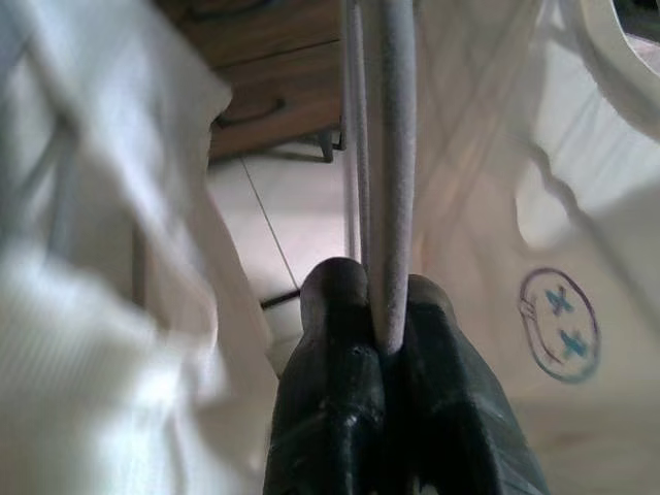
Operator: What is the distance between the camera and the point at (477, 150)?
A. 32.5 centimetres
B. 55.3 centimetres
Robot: A. 32.5 centimetres
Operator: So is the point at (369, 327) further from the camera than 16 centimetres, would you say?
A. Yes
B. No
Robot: B. No
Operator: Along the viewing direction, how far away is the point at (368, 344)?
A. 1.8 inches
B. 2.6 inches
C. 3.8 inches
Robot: B. 2.6 inches
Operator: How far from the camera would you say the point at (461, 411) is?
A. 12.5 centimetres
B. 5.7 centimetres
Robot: B. 5.7 centimetres
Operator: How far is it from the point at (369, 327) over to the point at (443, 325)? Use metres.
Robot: 0.012 metres
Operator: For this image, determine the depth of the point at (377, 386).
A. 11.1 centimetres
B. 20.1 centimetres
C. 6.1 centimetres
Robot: C. 6.1 centimetres
